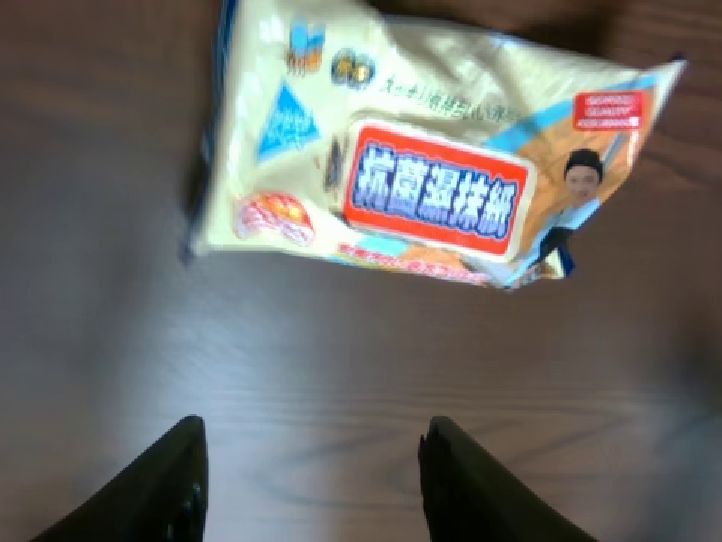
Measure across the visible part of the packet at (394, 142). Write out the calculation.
Physical size: about 18.8 cm
Opposite edges: (216, 118), (625, 175)
Size in pixels = sqrt((625 - 216)^2 + (175 - 118)^2) = 413 px
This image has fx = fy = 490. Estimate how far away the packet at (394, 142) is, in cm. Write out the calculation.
Depth = focal length * physical size / size in pixels = 490 * 18.8 / 413 = 22.3 cm
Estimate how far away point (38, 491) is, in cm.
29.4
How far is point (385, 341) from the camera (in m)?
0.30
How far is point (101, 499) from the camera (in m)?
0.07
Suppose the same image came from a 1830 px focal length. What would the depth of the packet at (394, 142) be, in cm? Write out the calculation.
Depth = focal length * physical size / size in pixels = 1830 * 18.8 / 413 = 83.3 cm
